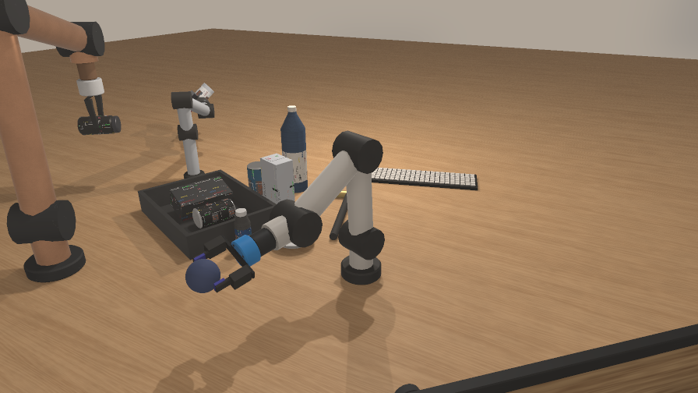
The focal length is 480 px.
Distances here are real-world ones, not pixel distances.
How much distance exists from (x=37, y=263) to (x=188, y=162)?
0.66m

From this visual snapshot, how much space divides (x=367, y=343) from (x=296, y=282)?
0.29 m

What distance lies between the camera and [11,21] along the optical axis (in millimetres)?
1049

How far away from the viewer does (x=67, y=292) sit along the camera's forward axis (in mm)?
1209

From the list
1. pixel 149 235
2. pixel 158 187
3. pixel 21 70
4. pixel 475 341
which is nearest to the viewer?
pixel 475 341

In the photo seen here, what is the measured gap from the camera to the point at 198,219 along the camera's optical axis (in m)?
1.48

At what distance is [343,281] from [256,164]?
0.65 m

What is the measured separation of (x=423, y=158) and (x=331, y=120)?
0.73 metres

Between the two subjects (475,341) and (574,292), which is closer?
(475,341)

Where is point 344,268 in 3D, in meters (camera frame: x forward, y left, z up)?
(1.242, 0.011, -0.187)

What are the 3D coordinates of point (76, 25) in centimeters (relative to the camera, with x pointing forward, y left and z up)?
(148.2, 84.5, 53.1)

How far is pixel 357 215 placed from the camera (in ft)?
3.83

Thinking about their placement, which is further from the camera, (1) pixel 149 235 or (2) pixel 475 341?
(1) pixel 149 235

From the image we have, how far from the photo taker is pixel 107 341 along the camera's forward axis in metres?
1.05

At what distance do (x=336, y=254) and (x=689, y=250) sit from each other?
3.358 feet

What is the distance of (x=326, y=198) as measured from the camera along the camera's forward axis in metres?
1.06

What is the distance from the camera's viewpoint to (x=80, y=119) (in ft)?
5.44

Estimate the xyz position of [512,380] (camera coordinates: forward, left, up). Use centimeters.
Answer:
(38.5, -13.1, -14.8)

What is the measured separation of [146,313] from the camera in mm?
1134

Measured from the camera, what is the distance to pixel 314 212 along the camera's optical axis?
1037 mm

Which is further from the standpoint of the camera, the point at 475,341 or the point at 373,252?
the point at 373,252

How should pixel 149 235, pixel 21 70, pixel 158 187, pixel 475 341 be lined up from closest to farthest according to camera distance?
pixel 475 341 → pixel 21 70 → pixel 149 235 → pixel 158 187

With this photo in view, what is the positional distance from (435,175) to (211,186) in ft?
2.76
